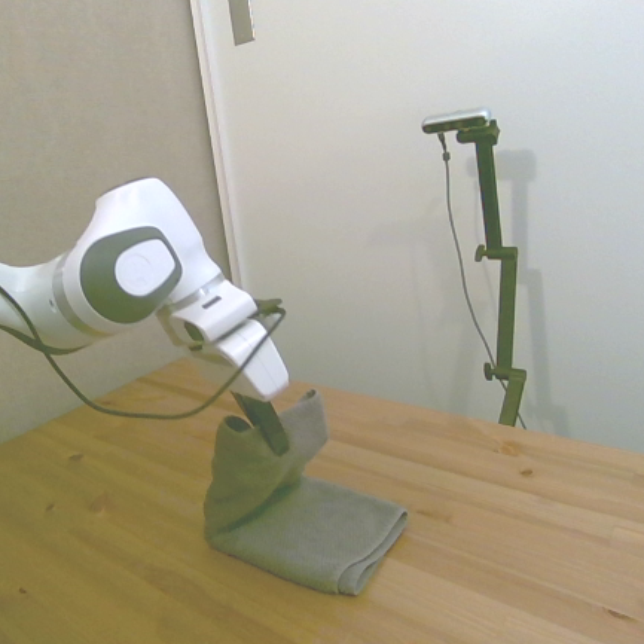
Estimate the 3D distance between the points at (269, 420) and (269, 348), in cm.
12.9
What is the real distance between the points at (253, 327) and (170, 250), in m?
0.113
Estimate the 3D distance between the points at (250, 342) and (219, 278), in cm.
9.2
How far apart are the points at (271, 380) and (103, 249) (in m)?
0.206
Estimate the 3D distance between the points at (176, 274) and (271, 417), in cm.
21.3
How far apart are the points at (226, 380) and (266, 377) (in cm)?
8.9
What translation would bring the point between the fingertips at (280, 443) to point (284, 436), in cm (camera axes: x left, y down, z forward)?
-0.5, -1.0, -0.6
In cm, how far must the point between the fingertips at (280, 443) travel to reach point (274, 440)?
1.6
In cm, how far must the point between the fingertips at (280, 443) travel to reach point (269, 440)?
2.2
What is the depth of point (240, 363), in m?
0.578
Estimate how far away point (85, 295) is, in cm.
52.8
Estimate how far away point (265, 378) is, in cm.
58.5
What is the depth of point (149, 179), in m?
0.612
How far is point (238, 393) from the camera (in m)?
0.680
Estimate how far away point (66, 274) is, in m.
0.541
